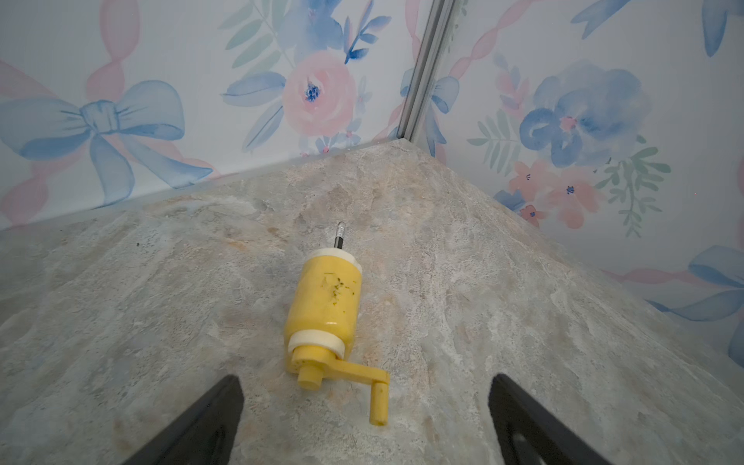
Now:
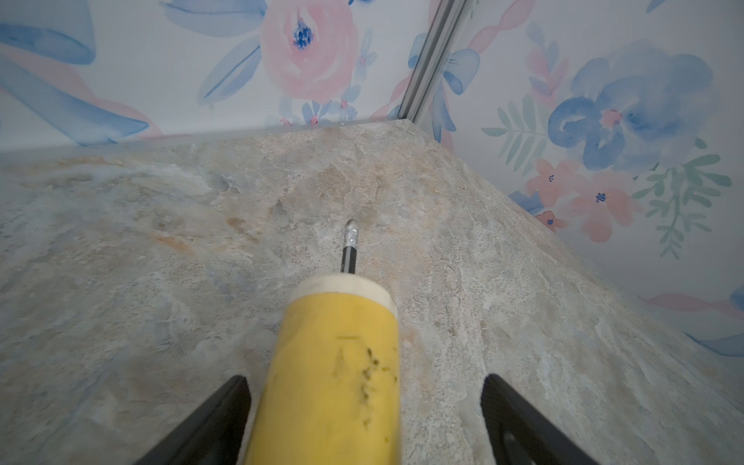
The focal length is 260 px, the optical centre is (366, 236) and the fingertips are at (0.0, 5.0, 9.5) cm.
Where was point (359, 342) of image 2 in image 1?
[334, 275]
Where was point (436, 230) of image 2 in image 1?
[418, 227]
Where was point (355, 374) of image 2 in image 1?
[331, 286]
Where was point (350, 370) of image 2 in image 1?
[329, 285]
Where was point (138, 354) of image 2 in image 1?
[226, 305]
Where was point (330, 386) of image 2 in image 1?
[319, 290]
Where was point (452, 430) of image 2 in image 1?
[414, 353]
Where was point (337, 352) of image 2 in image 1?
[323, 278]
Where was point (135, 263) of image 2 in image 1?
[217, 257]
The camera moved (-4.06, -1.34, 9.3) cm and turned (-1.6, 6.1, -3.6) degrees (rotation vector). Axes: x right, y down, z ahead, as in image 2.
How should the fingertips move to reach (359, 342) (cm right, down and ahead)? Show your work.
Same point in image 1: (334, 275)
Lens distortion: small
Without the rotation = (334, 275) rotated by (1.6, -6.1, 3.6) degrees = (303, 265)
Disparity in y = 265 - 342 = -77 px
Pixels from centre = 265 - 236 = 29 px
Depth = (focal length · move down - pixels from centre · move ahead) / disparity = (260 · (-1.34) - 29 · 9.3) / (-77) = (-348.4 - 269.7) / (-77) = -618.1 / (-77) = 8.0 cm
Right of the camera ≈ -0.2 cm
Down from the camera ≈ 3.1 cm
Offset = (right, down, depth) - fingertips = (-0.2, 3.1, 8.0) - (0.0, 5.0, 9.5) = (-0.2, -1.9, -1.5) cm
If I closed now, would that point be between the fingertips? no
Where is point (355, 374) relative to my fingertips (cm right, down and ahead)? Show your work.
Same point in image 1: (331, 286)
Lens distortion: small
Without the rotation = (331, 286) rotated by (1.6, -6.1, 3.6) degrees = (300, 276)
Disparity in y = 276 - 374 = -98 px
Pixels from centre = 276 - 236 = 40 px
Depth = (focal length · move down - pixels from centre · move ahead) / disparity = (260 · (-1.34) - 40 · 9.3) / (-98) = (-348.4 - 372) / (-98) = -720.4 / (-98) = 7.4 cm
Right of the camera ≈ -0.3 cm
Down from the camera ≈ 3.6 cm
Offset = (right, down, depth) - fingertips = (-0.3, 3.6, 7.4) - (0.0, 5.0, 9.5) = (-0.3, -1.4, -2.1) cm
If I closed now, would that point be between the fingertips? no
